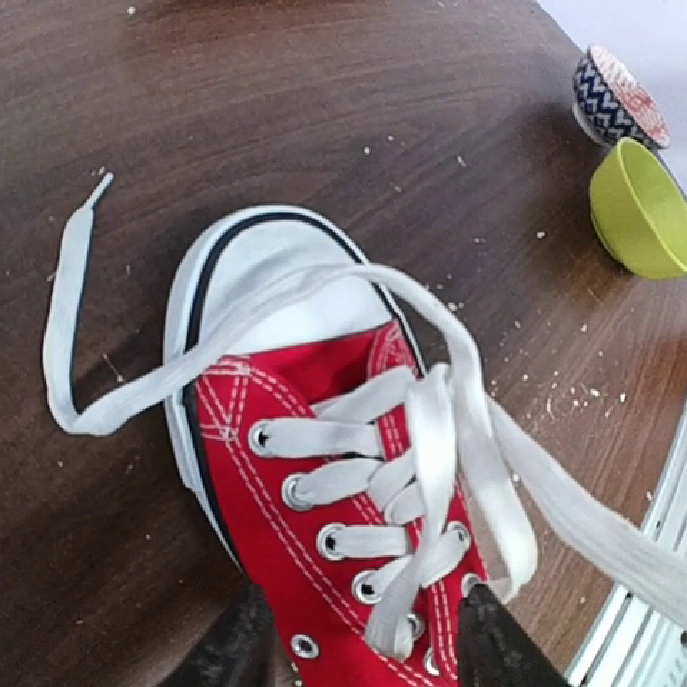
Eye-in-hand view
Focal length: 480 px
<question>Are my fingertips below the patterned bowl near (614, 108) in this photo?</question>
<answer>Yes.</answer>
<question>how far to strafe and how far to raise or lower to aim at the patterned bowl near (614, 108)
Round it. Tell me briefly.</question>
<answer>Roughly 20 cm right and 14 cm up.</answer>
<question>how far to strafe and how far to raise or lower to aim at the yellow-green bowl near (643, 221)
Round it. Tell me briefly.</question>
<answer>Roughly 18 cm right and 6 cm up.</answer>
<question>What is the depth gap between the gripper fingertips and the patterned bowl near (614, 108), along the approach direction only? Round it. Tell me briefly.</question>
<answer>Looks like 31 cm.</answer>
